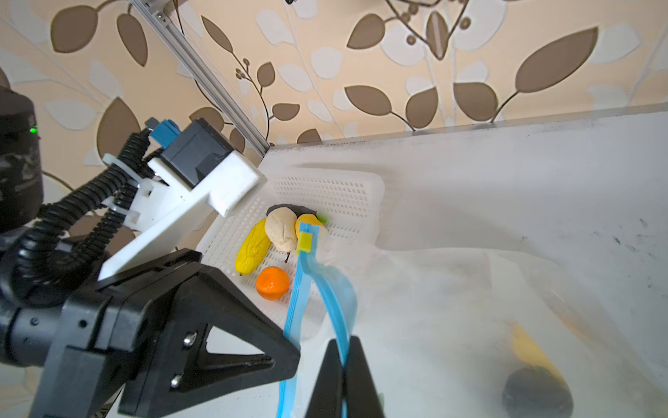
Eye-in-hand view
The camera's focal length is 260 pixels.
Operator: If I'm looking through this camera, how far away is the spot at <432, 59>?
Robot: 46.8 cm.
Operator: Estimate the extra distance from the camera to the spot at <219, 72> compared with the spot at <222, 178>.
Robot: 56.0 cm.
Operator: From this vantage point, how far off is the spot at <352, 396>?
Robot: 6.7 cm.
